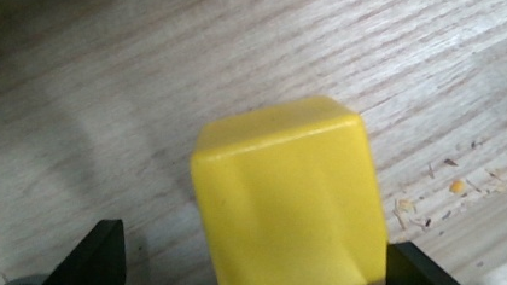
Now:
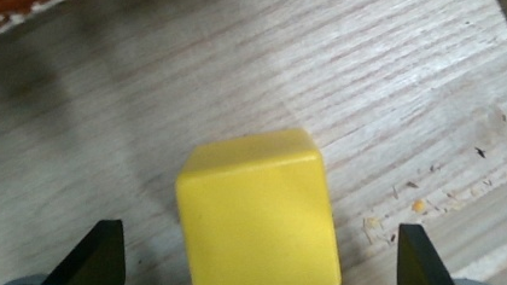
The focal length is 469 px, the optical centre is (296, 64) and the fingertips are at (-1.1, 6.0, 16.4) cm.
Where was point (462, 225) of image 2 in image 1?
out of view
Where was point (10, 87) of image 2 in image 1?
out of view
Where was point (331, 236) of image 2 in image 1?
[379, 216]
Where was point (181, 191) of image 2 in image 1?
[197, 173]
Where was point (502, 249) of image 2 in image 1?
out of view
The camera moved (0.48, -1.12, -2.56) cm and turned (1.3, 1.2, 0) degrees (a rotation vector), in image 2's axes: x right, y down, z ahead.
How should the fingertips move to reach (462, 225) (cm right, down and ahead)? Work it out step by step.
In image 1: out of view, so can't triangulate
Depth ≈ 19.8 cm
Right of the camera = (x − centre x) × depth / focal length = (462 − 296) × 19.8 / 469 = 7.0 cm
Down from the camera = (y − centre y) × depth / focal length = (225 − 64) × 19.8 / 469 = 6.8 cm
Offset = (right, down, depth) − fingertips = (7.0, 6.8, 19.8) − (-1.1, 6.0, 16.4) = (8.1, 0.8, 3.4) cm
If I closed now, would that point be between the fingertips? no
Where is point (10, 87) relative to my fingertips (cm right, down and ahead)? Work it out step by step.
In image 1: out of view, so can't triangulate
Depth ≈ 19.0 cm
Right of the camera = (x − centre x) × depth / focal length = (10 − 296) × 19.0 / 469 = -11.6 cm
Down from the camera = (y − centre y) × depth / focal length = (87 − 64) × 19.0 / 469 = 0.9 cm
Offset = (right, down, depth) − fingertips = (-11.6, 0.9, 19.0) − (-1.1, 6.0, 16.4) = (-10.5, -5.1, 2.6) cm
If I closed now, would that point be between the fingertips? no
